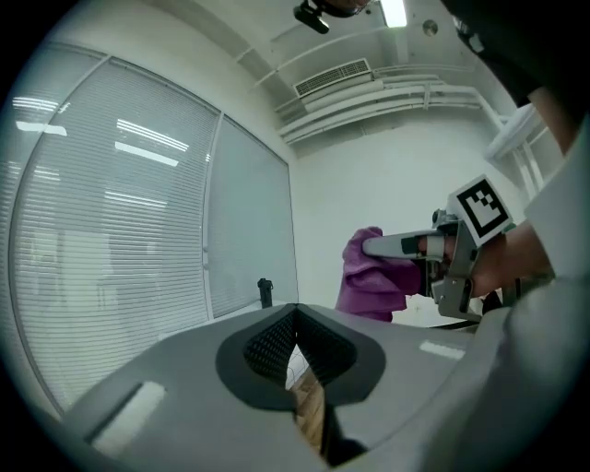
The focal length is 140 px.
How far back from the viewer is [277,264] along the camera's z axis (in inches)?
52.08

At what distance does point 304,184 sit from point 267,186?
2.408 ft

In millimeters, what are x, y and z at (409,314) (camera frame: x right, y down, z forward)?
(1173, 811, 1067)

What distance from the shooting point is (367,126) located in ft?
5.373

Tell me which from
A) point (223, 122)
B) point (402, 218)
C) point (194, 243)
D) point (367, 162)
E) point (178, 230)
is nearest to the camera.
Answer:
point (178, 230)

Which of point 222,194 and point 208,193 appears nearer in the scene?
point 208,193

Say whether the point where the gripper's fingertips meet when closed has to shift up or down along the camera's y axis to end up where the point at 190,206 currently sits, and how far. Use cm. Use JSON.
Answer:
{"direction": "up", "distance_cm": 23.4}

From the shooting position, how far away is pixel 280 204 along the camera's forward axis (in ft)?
5.054

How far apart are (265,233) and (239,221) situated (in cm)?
29.7

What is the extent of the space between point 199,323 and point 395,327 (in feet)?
3.154

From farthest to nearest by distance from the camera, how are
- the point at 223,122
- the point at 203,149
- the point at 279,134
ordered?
the point at 279,134, the point at 223,122, the point at 203,149

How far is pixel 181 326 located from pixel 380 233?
3.160 ft

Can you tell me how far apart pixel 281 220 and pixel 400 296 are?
4.584 feet

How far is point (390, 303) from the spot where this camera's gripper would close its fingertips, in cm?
13.4

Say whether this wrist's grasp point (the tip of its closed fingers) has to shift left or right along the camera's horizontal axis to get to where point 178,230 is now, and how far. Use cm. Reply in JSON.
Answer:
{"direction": "left", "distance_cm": 66.1}

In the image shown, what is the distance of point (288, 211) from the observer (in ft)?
5.375

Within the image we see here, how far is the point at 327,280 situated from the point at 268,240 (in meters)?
0.837

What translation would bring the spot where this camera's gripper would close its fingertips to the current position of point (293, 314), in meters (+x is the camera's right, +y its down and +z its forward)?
(-0.009, 0.006, -0.014)

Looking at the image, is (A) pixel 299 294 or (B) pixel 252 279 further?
(A) pixel 299 294

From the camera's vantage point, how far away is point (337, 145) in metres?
1.815

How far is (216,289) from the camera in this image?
0.784m

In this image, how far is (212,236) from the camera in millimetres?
826

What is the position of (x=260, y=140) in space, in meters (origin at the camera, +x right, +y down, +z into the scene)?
(-0.389, -1.070, 1.356)

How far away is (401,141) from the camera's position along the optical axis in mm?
1375

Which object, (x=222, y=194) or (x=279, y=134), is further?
(x=279, y=134)

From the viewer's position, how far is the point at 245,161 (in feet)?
3.801

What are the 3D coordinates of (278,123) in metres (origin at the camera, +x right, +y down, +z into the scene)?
(-0.251, -1.748, 1.796)
